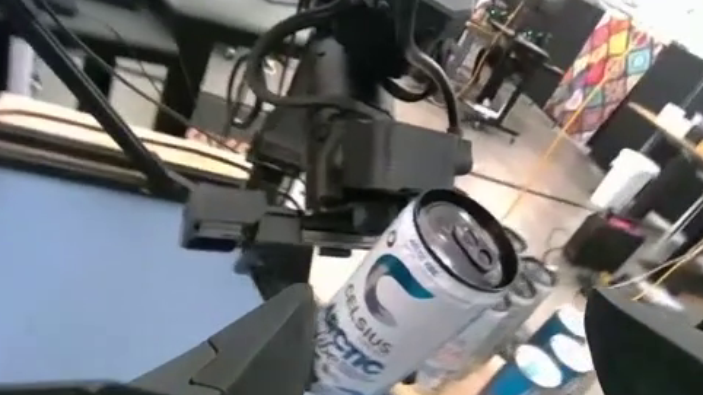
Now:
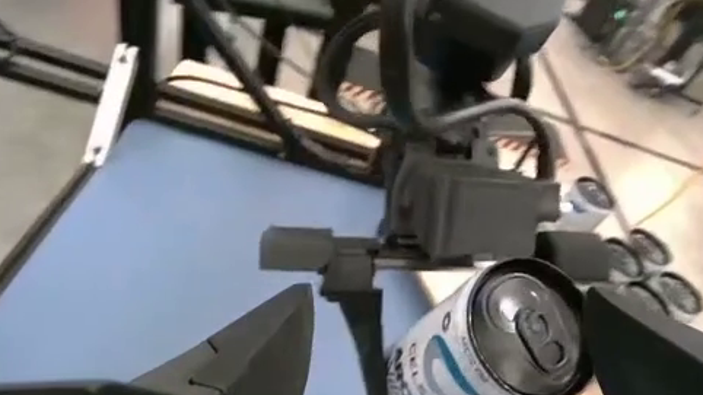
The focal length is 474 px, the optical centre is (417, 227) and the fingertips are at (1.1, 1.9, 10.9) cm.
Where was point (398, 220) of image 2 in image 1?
[327, 185]
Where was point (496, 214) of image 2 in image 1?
[423, 158]
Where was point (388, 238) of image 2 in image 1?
[314, 208]
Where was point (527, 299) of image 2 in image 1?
[457, 219]
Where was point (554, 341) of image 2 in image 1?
[483, 250]
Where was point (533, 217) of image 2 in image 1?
[451, 165]
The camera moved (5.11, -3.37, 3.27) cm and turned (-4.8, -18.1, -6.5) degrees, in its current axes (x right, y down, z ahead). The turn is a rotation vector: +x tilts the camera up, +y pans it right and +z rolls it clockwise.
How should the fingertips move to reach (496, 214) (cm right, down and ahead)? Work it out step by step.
In image 1: (423, 158)
Lens distortion: small
With the camera's turn undone = (423, 158) rotated by (4.8, 18.1, 6.5) degrees = (591, 121)
Disparity in x = 591 − 496 = 95 px
Pixels from centre = 591 − 417 = 174 px
Depth = (focal length × move right − pixels from centre × move ahead) / disparity = (474 × 5.11 − 174 × 3.27) / 95 = (2422.14 − 568.98) / 95 = 1853.16 / 95 = 19.5 cm
Right of the camera = (x − centre x) × depth / focal length = (496 − 417) × 19.5 / 474 = 3.2 cm
Down from the camera = (y − centre y) × depth / focal length = (214 − 227) × 19.5 / 474 = -0.5 cm
Offset = (right, down, depth) − fingertips = (3.2, -0.5, 19.5) − (1.1, 1.9, 10.9) = (2.1, -2.4, 8.6) cm
Would the fingertips close on that exact spot? no
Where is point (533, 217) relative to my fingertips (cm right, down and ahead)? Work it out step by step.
In image 1: (451, 165)
Lens distortion: small
With the camera's turn undone = (451, 165) rotated by (4.8, 18.1, 6.5) degrees = (622, 131)
Disparity in x = 622 − 533 = 89 px
Pixels from centre = 622 − 417 = 205 px
Depth = (focal length × move right − pixels from centre × move ahead) / disparity = (474 × 5.11 − 205 × 3.27) / 89 = (2422.14 − 670.35) / 89 = 1751.79 / 89 = 19.7 cm
Right of the camera = (x − centre x) × depth / focal length = (533 − 417) × 19.7 / 474 = 4.8 cm
Down from the camera = (y − centre y) × depth / focal length = (217 − 227) × 19.7 / 474 = -0.4 cm
Offset = (right, down, depth) − fingertips = (4.8, -0.4, 19.7) − (1.1, 1.9, 10.9) = (3.7, -2.3, 8.8) cm
Would the fingertips close on that exact spot? no
